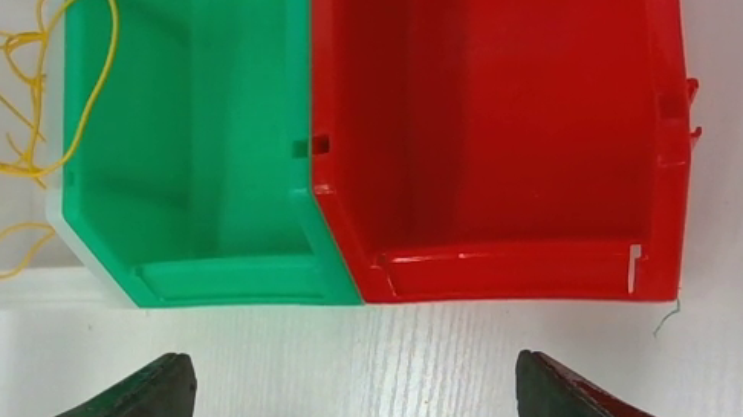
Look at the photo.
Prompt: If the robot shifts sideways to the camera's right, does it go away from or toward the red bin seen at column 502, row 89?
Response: toward

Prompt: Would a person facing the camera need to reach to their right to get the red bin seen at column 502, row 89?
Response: no

